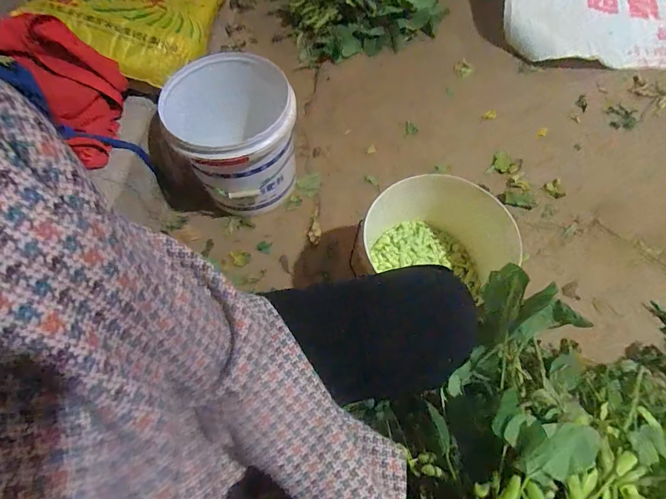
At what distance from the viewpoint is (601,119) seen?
97.6 cm

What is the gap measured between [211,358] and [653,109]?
122.1cm

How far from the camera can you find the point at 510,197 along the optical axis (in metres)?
0.879

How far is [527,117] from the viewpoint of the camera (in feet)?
3.211

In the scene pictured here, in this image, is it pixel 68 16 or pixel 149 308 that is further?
pixel 68 16

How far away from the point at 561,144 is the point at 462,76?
0.315 metres

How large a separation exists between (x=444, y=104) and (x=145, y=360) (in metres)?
0.999

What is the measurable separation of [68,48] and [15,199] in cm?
75.0

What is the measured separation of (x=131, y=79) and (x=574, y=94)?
1077 mm

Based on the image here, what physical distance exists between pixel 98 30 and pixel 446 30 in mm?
902

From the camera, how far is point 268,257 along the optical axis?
85.6cm

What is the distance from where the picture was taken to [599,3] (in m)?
1.087

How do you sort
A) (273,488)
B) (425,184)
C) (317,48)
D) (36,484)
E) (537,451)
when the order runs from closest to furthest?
(36,484)
(537,451)
(273,488)
(425,184)
(317,48)

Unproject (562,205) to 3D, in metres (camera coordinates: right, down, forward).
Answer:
(0.534, -0.102, 0.883)

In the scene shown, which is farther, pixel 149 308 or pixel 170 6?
pixel 170 6

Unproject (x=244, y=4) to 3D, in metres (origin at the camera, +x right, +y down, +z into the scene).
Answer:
(-0.284, -0.786, 1.218)

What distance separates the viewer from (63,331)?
15.6cm

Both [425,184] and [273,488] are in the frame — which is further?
[425,184]

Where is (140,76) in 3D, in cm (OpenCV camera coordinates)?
(-38.8, -34.9, 76.7)

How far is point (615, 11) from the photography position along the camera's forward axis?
3.580 ft

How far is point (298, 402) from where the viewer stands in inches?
13.55

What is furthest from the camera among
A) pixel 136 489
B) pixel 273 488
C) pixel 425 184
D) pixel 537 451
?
pixel 425 184

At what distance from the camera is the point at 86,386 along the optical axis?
0.550ft
